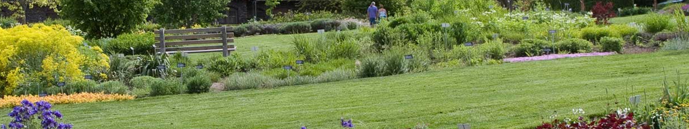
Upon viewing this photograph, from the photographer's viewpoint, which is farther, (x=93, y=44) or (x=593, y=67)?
(x=93, y=44)

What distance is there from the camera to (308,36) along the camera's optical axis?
20.1 m

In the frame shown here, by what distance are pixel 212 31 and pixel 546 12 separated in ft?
28.3

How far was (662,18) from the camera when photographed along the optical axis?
18.7 metres

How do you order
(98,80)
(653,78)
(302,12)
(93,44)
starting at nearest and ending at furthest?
(653,78) → (98,80) → (93,44) → (302,12)

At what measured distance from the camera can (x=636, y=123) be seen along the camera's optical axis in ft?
22.4

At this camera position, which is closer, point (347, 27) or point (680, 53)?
point (680, 53)

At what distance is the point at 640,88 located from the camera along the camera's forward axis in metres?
9.38

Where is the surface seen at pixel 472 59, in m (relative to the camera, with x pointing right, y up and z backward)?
(2.29, 0.08, -15.16)

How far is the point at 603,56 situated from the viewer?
14.5m

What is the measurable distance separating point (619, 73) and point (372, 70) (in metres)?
4.35

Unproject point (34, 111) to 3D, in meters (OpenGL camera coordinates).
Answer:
(-2.20, -0.34, -6.03)

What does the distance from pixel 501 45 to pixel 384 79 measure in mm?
3935

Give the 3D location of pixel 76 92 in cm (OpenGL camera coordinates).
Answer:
(-432, -45, -1370)

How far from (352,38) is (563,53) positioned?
14.8 feet

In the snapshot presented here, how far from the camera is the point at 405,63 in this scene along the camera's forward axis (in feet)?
47.7

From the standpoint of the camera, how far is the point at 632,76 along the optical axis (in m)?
10.9

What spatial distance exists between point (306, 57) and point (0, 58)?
19.4 feet

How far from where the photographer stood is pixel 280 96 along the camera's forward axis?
12076 mm

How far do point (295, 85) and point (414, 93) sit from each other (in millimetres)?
3065

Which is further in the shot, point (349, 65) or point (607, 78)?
point (349, 65)

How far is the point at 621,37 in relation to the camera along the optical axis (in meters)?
17.6

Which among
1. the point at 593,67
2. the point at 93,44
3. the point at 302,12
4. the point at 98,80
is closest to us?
the point at 593,67
